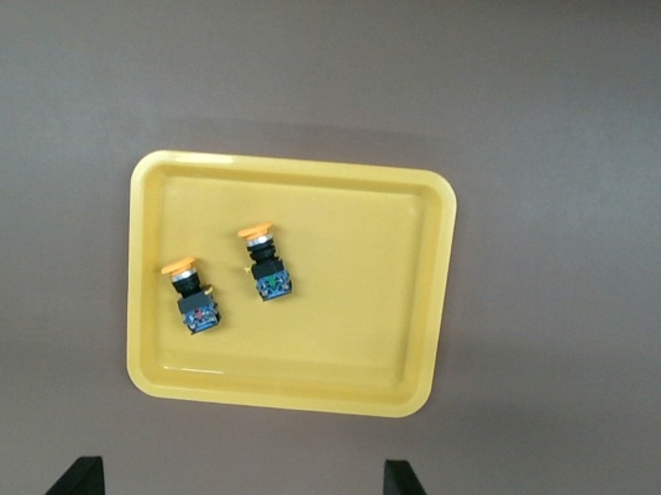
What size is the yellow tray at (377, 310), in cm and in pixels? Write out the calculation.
True size ~ 33.4 cm
Opposite edges: (129, 270), (443, 296)
Apparent size = sqrt((443 - 129)**2 + (296 - 270)**2) = 315 px
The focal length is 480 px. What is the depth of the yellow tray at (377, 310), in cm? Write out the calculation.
Depth = focal length * true size / apparent size = 480 * 33.4 / 315 = 50.9 cm
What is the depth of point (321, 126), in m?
0.500
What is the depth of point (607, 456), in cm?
55.1
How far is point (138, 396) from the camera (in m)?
0.561
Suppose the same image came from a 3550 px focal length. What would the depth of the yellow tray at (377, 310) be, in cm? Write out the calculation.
Depth = focal length * true size / apparent size = 3550 * 33.4 / 315 = 376.4 cm
